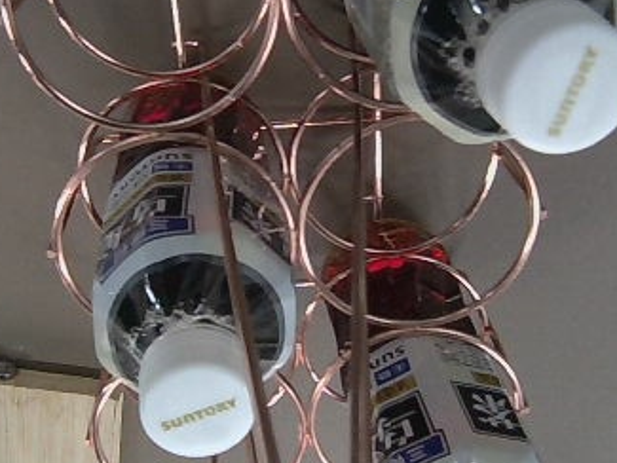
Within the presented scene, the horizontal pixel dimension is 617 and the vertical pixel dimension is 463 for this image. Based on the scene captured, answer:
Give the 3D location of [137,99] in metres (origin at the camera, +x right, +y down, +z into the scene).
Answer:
(-0.075, -0.058, 0.387)

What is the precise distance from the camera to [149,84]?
1.280 feet

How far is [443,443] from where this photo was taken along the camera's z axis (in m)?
0.300

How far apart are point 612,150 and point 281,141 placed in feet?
0.514

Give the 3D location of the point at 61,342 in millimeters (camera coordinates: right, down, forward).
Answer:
(-134, 60, 476)

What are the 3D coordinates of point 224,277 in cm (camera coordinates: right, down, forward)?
(-2.3, 1.3, 24.2)

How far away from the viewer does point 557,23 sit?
172mm

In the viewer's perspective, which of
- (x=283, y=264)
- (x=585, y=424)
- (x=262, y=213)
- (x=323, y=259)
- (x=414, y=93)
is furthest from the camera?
(x=585, y=424)

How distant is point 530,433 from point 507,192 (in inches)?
6.21

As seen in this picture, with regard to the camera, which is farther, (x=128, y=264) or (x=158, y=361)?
(x=128, y=264)

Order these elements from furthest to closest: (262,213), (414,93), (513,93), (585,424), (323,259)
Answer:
(585,424) → (323,259) → (262,213) → (414,93) → (513,93)

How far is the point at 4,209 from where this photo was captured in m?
0.435

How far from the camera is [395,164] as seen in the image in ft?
1.401

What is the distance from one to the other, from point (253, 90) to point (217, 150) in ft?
0.292

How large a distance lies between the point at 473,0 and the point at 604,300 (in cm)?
31.0

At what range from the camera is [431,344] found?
1.200ft

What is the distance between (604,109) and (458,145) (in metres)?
0.250

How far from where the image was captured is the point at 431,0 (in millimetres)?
198

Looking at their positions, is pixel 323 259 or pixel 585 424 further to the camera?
pixel 585 424

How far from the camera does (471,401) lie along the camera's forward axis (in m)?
0.320

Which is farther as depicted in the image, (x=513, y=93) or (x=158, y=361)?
(x=158, y=361)

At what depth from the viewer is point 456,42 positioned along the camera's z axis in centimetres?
19.5

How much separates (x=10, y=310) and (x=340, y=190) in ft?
0.617
